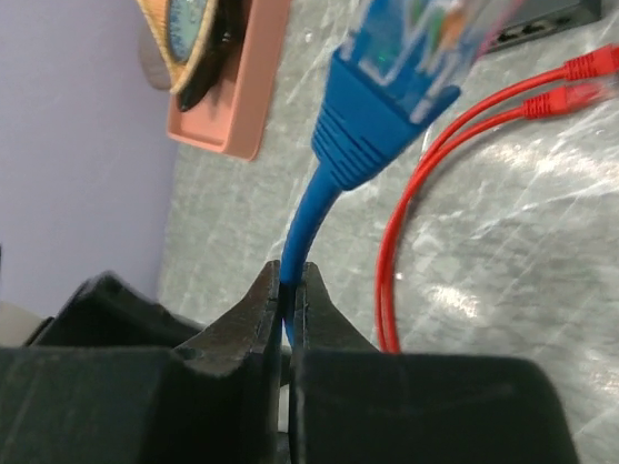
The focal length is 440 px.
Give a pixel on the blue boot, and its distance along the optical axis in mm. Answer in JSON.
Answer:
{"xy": [361, 123], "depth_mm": 80}

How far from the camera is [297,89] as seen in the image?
440 mm

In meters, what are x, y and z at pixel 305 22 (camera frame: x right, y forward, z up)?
(-0.005, 0.434, 0.212)

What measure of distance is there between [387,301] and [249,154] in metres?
0.257

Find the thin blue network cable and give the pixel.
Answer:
(316, 193)

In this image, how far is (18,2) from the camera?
57.5 cm

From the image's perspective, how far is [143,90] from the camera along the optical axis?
688 millimetres

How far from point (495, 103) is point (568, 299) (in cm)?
11.7

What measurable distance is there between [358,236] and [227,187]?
0.838ft

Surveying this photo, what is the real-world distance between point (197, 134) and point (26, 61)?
261 millimetres

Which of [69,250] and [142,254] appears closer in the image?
[69,250]

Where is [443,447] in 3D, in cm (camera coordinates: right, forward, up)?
(0.9, 3.0, -1.5)

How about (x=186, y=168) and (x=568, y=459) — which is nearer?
(x=568, y=459)

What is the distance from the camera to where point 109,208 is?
0.714 meters

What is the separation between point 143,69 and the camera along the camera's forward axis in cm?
57.9

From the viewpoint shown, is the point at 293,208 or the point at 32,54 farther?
the point at 32,54

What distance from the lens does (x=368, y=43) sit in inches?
2.81

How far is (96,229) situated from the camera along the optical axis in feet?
2.343

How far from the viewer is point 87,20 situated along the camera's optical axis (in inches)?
24.45
